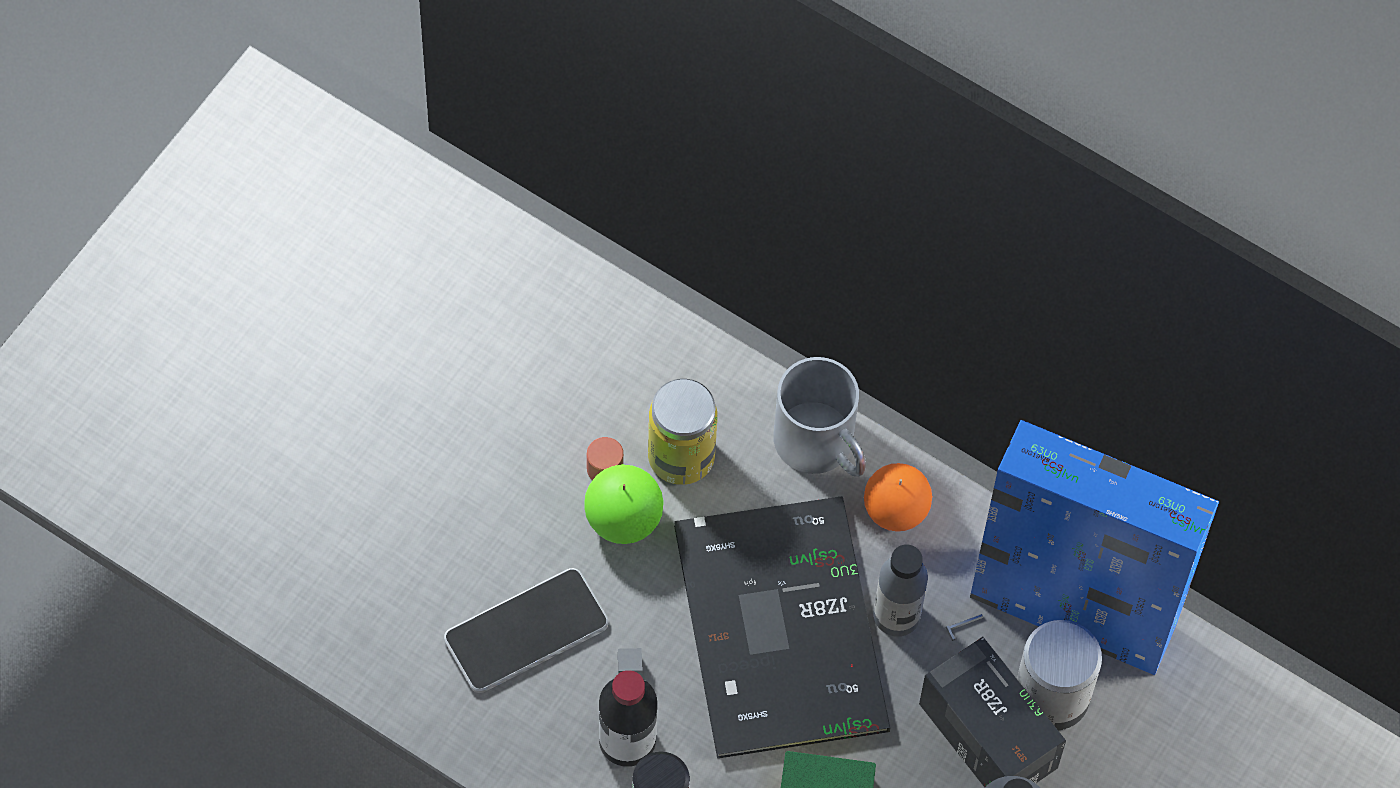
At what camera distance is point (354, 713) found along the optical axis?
3890mm

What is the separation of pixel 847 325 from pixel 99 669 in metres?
0.94

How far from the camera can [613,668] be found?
12.848ft

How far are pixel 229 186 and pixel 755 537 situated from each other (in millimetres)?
665

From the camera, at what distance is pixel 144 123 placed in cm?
488.7

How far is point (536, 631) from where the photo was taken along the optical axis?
12.867 ft

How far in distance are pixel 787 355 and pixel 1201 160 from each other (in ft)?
1.88

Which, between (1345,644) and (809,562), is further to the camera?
(1345,644)

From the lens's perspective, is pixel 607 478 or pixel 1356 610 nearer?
pixel 607 478

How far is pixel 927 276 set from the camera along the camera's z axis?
4418 millimetres

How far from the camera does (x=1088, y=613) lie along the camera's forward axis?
3868mm

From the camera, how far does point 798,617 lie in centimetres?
393.1

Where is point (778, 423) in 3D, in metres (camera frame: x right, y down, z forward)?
(0.077, 0.029, 3.966)

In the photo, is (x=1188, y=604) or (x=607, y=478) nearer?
(x=607, y=478)

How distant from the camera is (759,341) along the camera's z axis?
4780mm

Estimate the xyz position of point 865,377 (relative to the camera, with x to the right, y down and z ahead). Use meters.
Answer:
(0.194, -0.019, 4.720)

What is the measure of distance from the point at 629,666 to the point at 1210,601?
100.3cm
